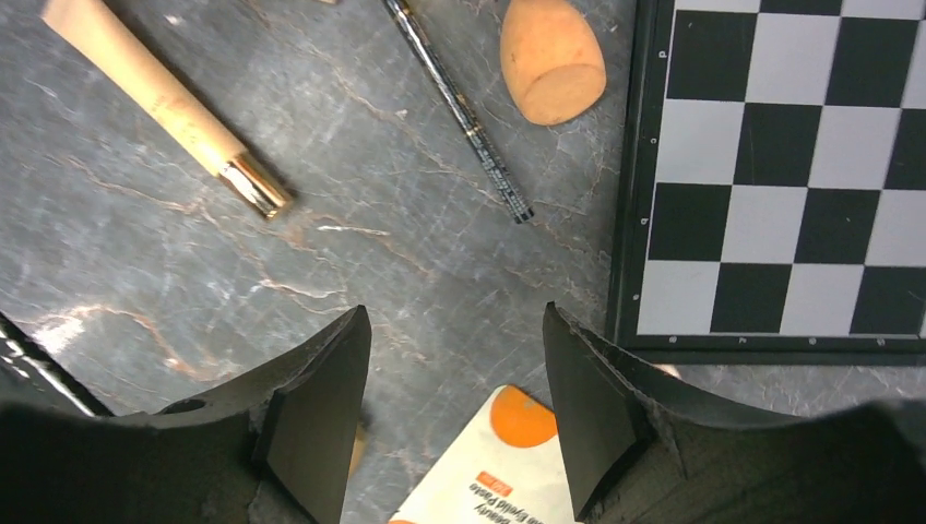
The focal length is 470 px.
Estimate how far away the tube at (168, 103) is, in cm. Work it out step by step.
Actual span: about 1.8 cm
Opposite edges: (154, 119), (183, 87)
Span in pixels = sqrt((183 - 154)^2 + (119 - 87)^2) = 43 px
Depth = focal length * actual span / span in pixels = 470 * 1.8 / 43 = 19.7 cm
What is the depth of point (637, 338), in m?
0.225
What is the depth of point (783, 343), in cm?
22.9
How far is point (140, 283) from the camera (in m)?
0.228
